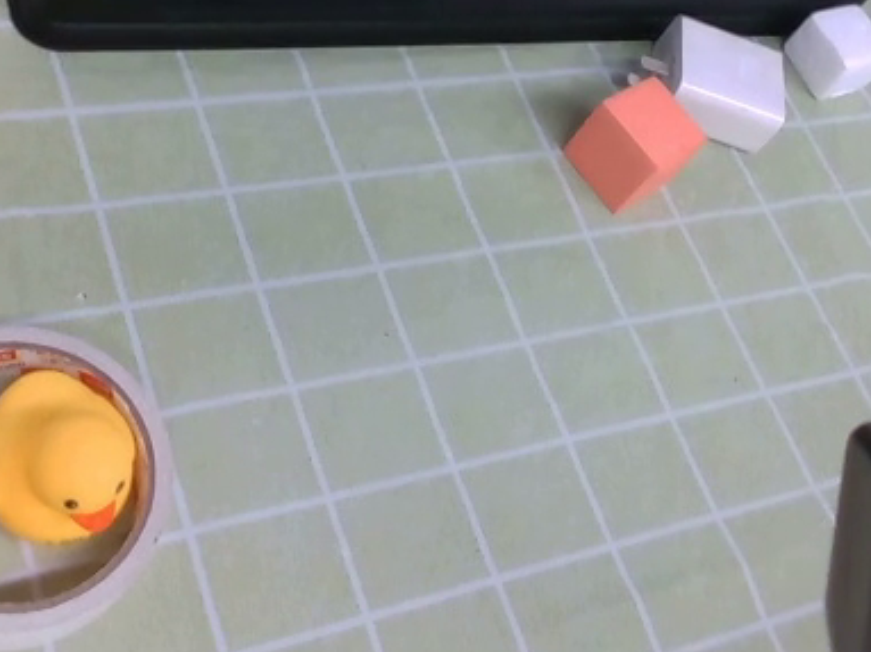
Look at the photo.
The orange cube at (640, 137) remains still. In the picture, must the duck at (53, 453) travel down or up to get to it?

up

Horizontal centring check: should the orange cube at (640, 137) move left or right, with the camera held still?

left

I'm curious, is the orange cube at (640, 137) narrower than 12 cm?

yes

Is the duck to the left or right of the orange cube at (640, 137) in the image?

left

